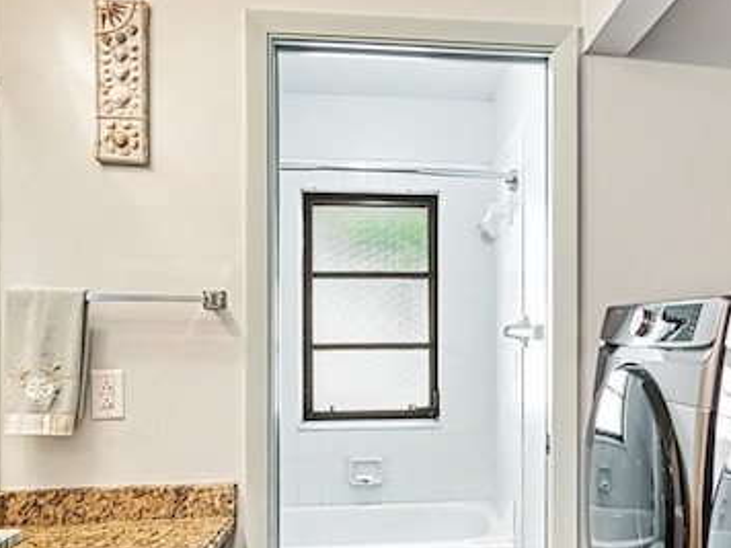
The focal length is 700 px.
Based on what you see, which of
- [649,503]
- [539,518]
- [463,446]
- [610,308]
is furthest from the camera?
[463,446]

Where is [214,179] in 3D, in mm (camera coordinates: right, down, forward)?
(-378, -239, 1938)

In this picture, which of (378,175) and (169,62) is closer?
(169,62)

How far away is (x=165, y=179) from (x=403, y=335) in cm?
213

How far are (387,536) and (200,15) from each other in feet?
8.77

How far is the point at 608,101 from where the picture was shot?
191 centimetres

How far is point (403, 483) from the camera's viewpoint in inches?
145

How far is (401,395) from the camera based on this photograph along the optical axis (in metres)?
3.82

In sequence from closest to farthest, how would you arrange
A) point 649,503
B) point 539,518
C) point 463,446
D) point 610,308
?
point 649,503, point 610,308, point 539,518, point 463,446

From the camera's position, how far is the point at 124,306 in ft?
6.32

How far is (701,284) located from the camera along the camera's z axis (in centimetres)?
185

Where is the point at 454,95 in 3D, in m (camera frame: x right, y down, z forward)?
(0.47, -0.92, 3.69)

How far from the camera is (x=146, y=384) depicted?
1.92 m

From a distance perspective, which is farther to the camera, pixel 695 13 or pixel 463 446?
pixel 463 446

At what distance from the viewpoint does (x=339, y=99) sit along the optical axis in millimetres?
3803

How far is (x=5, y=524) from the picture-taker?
1.86m

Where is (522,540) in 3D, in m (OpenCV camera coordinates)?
(0.65, 1.11, 2.79)

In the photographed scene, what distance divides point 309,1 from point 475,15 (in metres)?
0.44

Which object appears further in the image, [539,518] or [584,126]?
[539,518]

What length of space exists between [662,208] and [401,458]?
2.26 metres

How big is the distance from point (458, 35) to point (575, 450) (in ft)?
3.84

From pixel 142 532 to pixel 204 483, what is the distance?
0.19 metres

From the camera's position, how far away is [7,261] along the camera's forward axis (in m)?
1.95
